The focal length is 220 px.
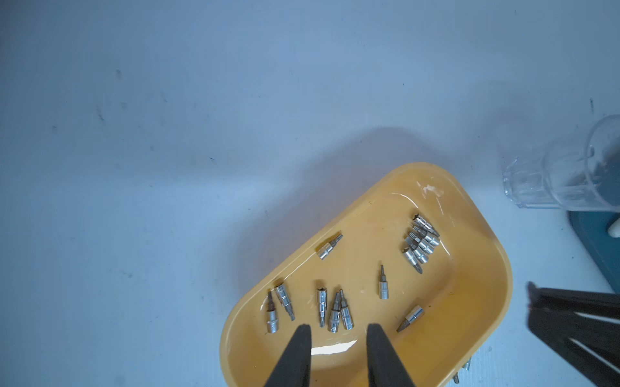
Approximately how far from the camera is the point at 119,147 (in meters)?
0.228

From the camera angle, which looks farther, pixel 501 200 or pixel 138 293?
pixel 501 200

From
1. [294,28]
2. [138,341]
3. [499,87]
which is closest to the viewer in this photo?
[138,341]

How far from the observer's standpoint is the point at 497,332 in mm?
268

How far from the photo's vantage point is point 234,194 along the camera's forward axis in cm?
23.9

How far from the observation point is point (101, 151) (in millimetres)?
226

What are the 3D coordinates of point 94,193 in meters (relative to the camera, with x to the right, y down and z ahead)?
(-0.232, -0.007, 0.222)

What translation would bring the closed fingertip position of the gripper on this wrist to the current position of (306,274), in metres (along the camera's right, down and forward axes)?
(-0.015, 0.026, 0.143)

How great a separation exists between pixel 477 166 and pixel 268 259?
0.283 m

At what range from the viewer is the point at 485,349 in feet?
0.866

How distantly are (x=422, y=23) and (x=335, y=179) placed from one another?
230 millimetres

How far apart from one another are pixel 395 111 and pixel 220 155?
215 millimetres

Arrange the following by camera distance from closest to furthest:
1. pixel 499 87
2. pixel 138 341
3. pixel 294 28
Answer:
pixel 138 341
pixel 294 28
pixel 499 87

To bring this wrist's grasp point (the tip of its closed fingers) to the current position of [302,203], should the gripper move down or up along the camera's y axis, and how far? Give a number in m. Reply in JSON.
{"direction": "up", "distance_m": 0.048}

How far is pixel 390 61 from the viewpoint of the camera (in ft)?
0.903

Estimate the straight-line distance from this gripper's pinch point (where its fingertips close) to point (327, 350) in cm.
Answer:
17.2

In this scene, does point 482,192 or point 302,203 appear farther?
point 482,192

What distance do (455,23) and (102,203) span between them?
1.543 feet

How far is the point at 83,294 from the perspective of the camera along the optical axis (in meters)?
0.215

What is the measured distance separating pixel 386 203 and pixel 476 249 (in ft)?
0.326

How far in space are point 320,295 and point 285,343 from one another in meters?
0.059

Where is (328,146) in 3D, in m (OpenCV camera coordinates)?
(0.011, -0.061, 0.257)

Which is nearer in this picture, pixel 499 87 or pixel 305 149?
pixel 305 149

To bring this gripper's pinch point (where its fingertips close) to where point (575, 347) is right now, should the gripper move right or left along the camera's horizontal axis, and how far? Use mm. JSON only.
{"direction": "right", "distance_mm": 141}

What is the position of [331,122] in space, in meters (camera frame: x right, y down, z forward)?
(0.014, -0.088, 0.259)

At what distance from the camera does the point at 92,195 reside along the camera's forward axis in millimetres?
222

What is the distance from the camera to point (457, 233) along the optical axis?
239 mm
